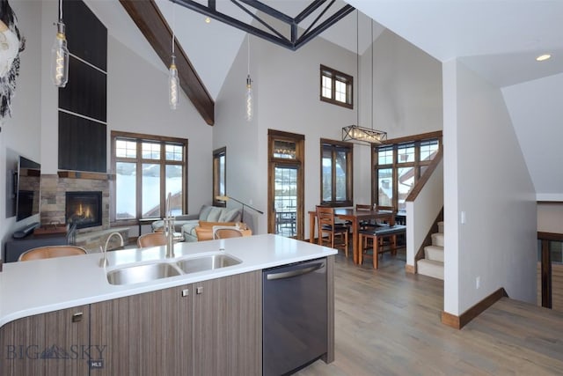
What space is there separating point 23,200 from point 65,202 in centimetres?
166

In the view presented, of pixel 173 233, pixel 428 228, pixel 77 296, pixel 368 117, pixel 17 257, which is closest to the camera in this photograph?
pixel 77 296

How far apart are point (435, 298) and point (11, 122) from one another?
560 centimetres

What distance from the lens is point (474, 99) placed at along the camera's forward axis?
113 inches

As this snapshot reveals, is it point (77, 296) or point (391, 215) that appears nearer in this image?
point (77, 296)

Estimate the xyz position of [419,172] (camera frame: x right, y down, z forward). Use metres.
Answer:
(3.32, -0.38, 6.39)

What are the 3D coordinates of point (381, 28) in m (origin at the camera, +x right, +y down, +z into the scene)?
(2.67, -4.25, 7.07)

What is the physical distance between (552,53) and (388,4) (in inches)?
73.2

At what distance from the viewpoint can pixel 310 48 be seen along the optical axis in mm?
6422

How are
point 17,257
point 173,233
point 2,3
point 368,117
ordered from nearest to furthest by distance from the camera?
1. point 173,233
2. point 2,3
3. point 17,257
4. point 368,117

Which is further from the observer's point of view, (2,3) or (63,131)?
(63,131)

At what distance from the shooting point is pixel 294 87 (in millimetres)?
6188

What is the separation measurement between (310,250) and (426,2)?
1.94 metres

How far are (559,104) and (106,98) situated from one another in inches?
307

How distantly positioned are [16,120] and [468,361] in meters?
5.55

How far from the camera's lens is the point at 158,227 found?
19.0 feet

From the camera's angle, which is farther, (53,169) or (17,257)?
(53,169)

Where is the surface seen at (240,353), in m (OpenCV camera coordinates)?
(-0.25, 1.01, 1.61)

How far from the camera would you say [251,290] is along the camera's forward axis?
1.64m

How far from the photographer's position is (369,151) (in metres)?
7.40

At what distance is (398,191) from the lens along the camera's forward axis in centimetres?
680

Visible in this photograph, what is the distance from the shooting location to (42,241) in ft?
11.2

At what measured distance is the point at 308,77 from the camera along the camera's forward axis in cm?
644
